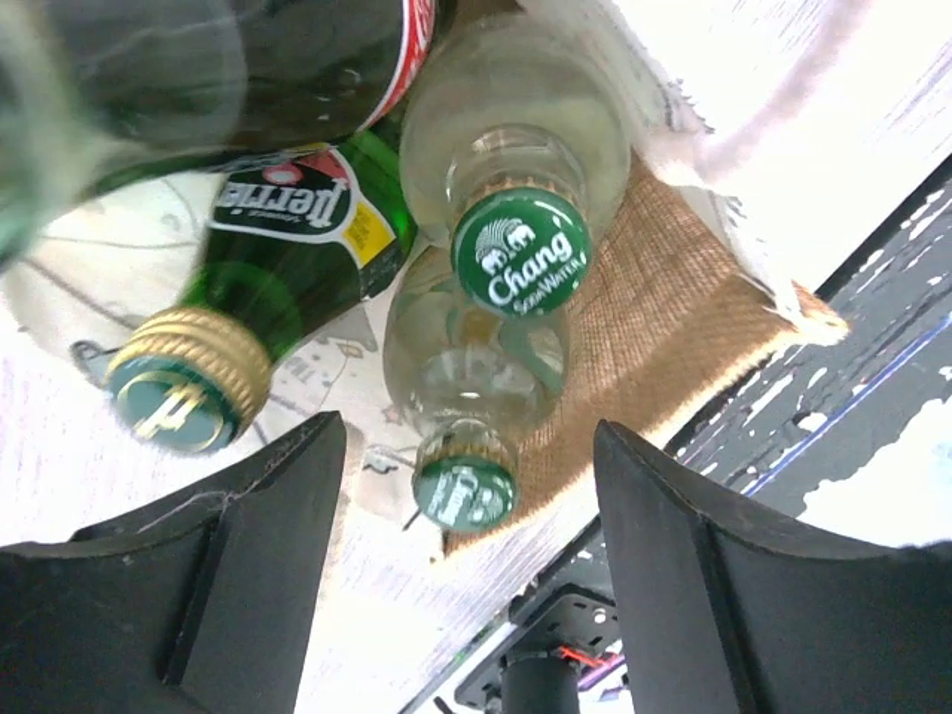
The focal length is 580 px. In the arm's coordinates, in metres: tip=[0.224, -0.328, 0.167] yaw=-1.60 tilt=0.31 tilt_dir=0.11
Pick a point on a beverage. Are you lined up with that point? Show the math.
Beverage: pixel (473, 375)
Going straight down, the gripper lands at: (467, 426)
Gap right in the image ≈ 0.001 m
Gap up in the image ≈ 0.001 m
Image right, in the arm's axes = (cos(yaw), sin(yaw)) = (cos(-1.60), sin(-1.60)) = (-0.029, -1.000)
Image up, in the arm's axes = (-sin(yaw), cos(yaw)) = (1.000, -0.029)
Move = gap right × image right + gap up × image up = 0.001 × (-0.029, -1.000) + 0.001 × (1.000, -0.029) = (0.001, -0.001) m
New position = tip + move = (0.224, -0.328) + (0.001, -0.001) = (0.225, -0.329) m
Distance to move = √(0.001² + (-0.001)²) = 0.001 m
Lined up (within 0.02 m)? 0.001 < 0.02, so yes
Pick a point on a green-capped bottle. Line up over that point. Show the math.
Green-capped bottle: pixel (313, 234)
Going straight down, the gripper lands at: (467, 426)
Gap right in the image ≈ -0.040 m
Gap up in the image ≈ 0.042 m
Image right, in the arm's axes = (cos(yaw), sin(yaw)) = (cos(-1.60), sin(-1.60)) = (-0.029, -1.000)
Image up, in the arm's axes = (-sin(yaw), cos(yaw)) = (1.000, -0.029)
Move = gap right × image right + gap up × image up = -0.040 × (-0.029, -1.000) + 0.042 × (1.000, -0.029) = (0.043, 0.039) m
New position = tip + move = (0.224, -0.328) + (0.043, 0.039) = (0.267, -0.289) m
Distance to move = √(0.043² + 0.039²) = 0.058 m
Lined up before the move (within 0.02 m)? 0.058 ≥ 0.02, so no
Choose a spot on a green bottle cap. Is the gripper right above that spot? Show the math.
Green bottle cap: pixel (521, 241)
Going straight down, the gripper lands at: (467, 426)
Gap right in the image ≈ 0.010 m
Gap up in the image ≈ 0.056 m
Image right, in the arm's axes = (cos(yaw), sin(yaw)) = (cos(-1.60), sin(-1.60)) = (-0.029, -1.000)
Image up, in the arm's axes = (-sin(yaw), cos(yaw)) = (1.000, -0.029)
Move = gap right × image right + gap up × image up = 0.010 × (-0.029, -1.000) + 0.056 × (1.000, -0.029) = (0.056, -0.012) m
New position = tip + move = (0.224, -0.328) + (0.056, -0.012) = (0.280, -0.340) m
Distance to move = √(0.056² + (-0.012)²) = 0.057 m
Lined up (within 0.02 m)? 0.057 ≥ 0.02, so no
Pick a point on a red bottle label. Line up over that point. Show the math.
Red bottle label: pixel (408, 67)
Going straight down, the gripper lands at: (467, 426)
Gap right in the image ≈ -0.013 m
Gap up in the image ≈ 0.082 m
Image right, in the arm's axes = (cos(yaw), sin(yaw)) = (cos(-1.60), sin(-1.60)) = (-0.029, -1.000)
Image up, in the arm's axes = (-sin(yaw), cos(yaw)) = (1.000, -0.029)
Move = gap right × image right + gap up × image up = -0.013 × (-0.029, -1.000) + 0.082 × (1.000, -0.029) = (0.082, 0.011) m
New position = tip + move = (0.224, -0.328) + (0.082, 0.011) = (0.306, -0.317) m
Distance to move = √(0.082² + 0.011²) = 0.083 m
Lined up before the move (within 0.02 m)? 0.083 ≥ 0.02, so no
